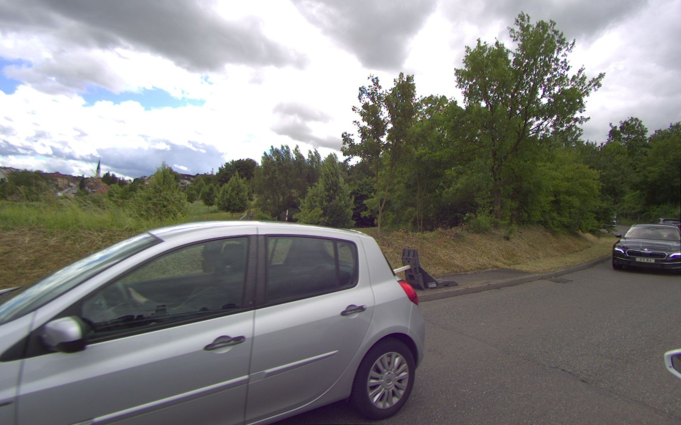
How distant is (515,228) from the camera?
1489 cm

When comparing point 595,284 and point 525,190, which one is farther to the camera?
point 525,190

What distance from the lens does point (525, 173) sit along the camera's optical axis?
16001mm

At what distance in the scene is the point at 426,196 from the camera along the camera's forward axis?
20547 millimetres

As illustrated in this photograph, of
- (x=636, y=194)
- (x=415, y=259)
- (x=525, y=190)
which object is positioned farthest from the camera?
(x=636, y=194)

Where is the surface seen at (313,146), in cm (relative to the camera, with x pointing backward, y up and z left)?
(-7038, 1335, 604)

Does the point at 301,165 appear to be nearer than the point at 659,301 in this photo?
No

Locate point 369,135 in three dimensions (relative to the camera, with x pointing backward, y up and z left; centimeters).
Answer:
(-1106, 243, -84)

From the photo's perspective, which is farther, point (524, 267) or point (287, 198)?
point (287, 198)

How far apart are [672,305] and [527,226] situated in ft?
34.4

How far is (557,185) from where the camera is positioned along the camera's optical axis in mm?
17262

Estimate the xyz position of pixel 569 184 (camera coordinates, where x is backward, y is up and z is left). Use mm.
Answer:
(-18159, 1535, -11792)

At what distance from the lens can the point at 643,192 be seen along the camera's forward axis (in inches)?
1796

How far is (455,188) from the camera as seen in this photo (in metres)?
21.3

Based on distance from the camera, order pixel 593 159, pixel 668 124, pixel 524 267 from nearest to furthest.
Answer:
pixel 524 267, pixel 593 159, pixel 668 124

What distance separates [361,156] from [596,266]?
8.45 metres

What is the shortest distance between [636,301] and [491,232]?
698 centimetres

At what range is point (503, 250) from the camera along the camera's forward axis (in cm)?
1199

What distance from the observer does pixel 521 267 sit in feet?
32.6

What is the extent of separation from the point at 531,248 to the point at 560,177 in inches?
248

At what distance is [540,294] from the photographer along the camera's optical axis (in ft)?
23.2

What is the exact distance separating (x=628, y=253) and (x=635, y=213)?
150 ft

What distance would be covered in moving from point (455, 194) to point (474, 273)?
9.87 metres
